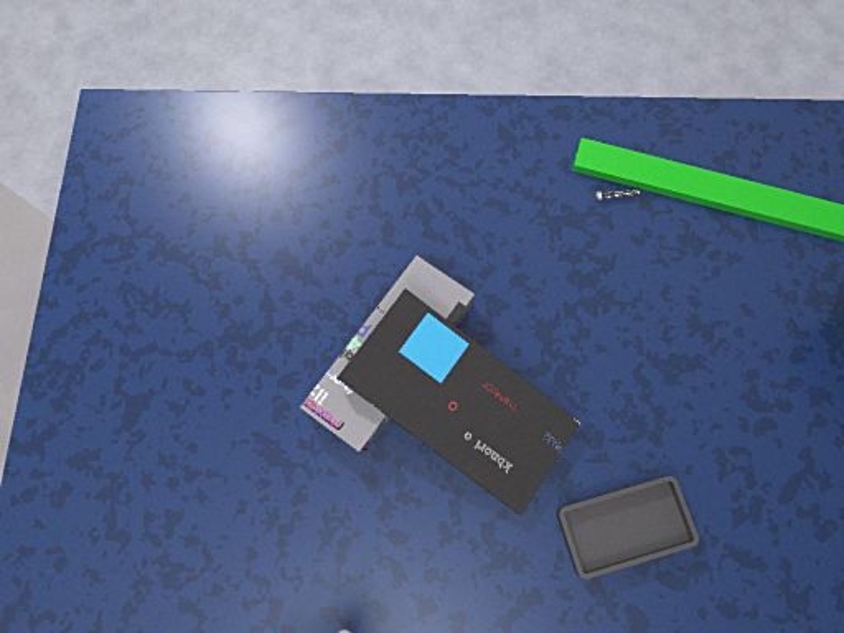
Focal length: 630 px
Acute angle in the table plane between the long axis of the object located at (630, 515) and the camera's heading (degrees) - 79 degrees
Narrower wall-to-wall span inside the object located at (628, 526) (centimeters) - 3.9 cm
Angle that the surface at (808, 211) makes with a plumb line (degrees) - 90 degrees
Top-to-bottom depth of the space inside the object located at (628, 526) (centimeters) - 0.8 cm
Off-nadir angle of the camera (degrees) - 16 degrees
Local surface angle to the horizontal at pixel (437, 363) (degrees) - 13 degrees
